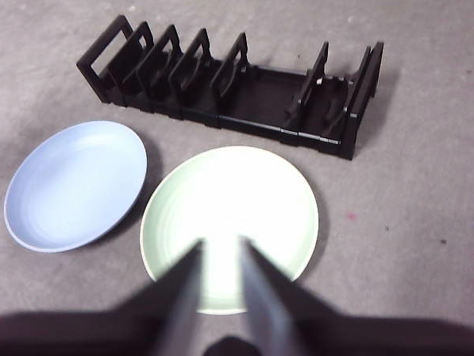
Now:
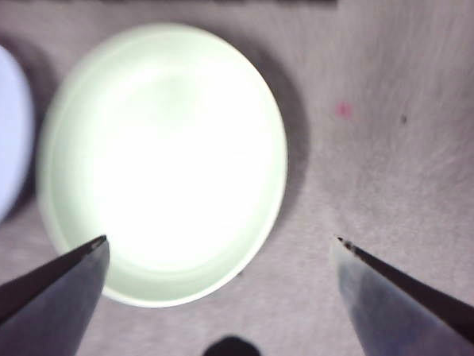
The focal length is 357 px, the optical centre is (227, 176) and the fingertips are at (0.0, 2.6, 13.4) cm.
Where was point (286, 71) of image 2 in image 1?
[319, 189]
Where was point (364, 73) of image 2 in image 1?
[365, 199]
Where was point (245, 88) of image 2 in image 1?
[294, 192]
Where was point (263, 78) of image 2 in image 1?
[309, 186]
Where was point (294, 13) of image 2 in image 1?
[327, 161]
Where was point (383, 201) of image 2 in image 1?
[373, 273]
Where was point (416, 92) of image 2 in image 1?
[394, 215]
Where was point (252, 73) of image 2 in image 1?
[300, 183]
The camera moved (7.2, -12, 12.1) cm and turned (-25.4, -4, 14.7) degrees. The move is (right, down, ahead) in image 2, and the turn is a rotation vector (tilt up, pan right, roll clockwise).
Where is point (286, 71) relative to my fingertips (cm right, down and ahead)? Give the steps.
Match in image 1: (319, 189)
Lens distortion: small
Corrected for the turn = (319, 189) rotated by (25.4, 4, -14.7) degrees = (336, -10)
Parallax in y = -10 - 71 = -81 px
Pixels from centre = -10 - 176 = -186 px
Depth = (focal length * move down - pixels from centre * move ahead) / parallax = (357 * (-12) - (-186) * 12.1) / (-81) = (-4284 - (-2250.6)) / (-81) = -2033.4 / (-81) = 25.1 cm
Right of the camera = (x - centre x) * depth / focal length = (286 - 227) * 25.1 / 357 = 4.1 cm
Down from the camera = (y - centre y) * depth / focal length = (71 - 176) * 25.1 / 357 = -7.4 cm
From the fingertips = (right, down, depth) - fingertips = (4.1, -7.4, 25.1) - (0.0, 2.6, 13.4) = (4.1, -10.0, 11.7) cm
If I closed now, would that point be between the fingertips? no
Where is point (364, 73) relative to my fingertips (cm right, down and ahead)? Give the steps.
Match in image 1: (365, 199)
Lens distortion: small
Corrected for the turn = (365, 199) rotated by (25.4, 4, -14.7) degrees = (390, -13)
Parallax in y = -13 - 73 = -86 px
Pixels from centre = -13 - 176 = -189 px
Depth = (focal length * move down - pixels from centre * move ahead) / parallax = (357 * (-12) - (-189) * 12.1) / (-86) = (-4284 - (-2286.9)) / (-86) = -1997.1 / (-86) = 23.2 cm
Right of the camera = (x - centre x) * depth / focal length = (364 - 227) * 23.2 / 357 = 8.9 cm
Down from the camera = (y - centre y) * depth / focal length = (73 - 176) * 23.2 / 357 = -6.7 cm
From the fingertips = (right, down, depth) - fingertips = (8.9, -6.7, 23.2) - (0.0, 2.6, 13.4) = (8.9, -9.3, 9.8) cm
If I closed now, would that point be between the fingertips? no
